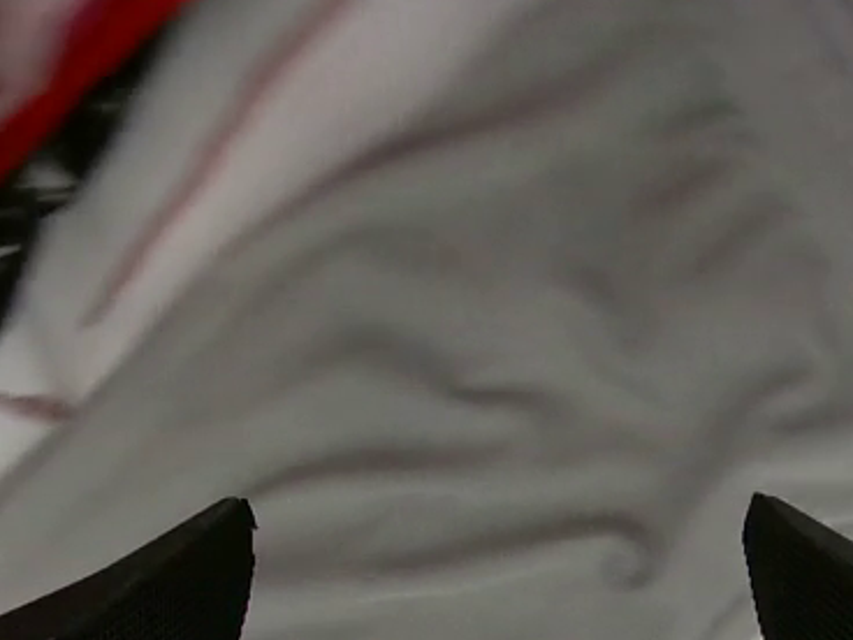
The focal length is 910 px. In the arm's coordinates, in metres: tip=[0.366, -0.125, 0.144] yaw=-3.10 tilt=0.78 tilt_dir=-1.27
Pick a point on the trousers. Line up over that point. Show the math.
Trousers: pixel (534, 416)
Going straight down, the gripper lands at: (601, 413)
Offset right in the image: about -0.020 m
Offset up in the image: about -0.001 m
Image right, in the arm's axes = (cos(yaw), sin(yaw)) = (cos(-3.10), sin(-3.10)) = (-0.999, -0.042)
Image up, in the arm's axes = (-sin(yaw), cos(yaw)) = (0.042, -0.999)
Move = offset right * image right + offset up * image up = -0.020 * (-0.999, -0.042) + (-0.001) * (0.042, -0.999) = (0.020, 0.002) m
Goal = tip + move = (0.366, -0.125) + (0.020, 0.002) = (0.386, -0.123) m
Distance to move = sqrt(0.020^2 + 0.002^2) = 0.02010 m
Lined up before moving (within 0.02 m)? 0.02010 >= 0.02, so no
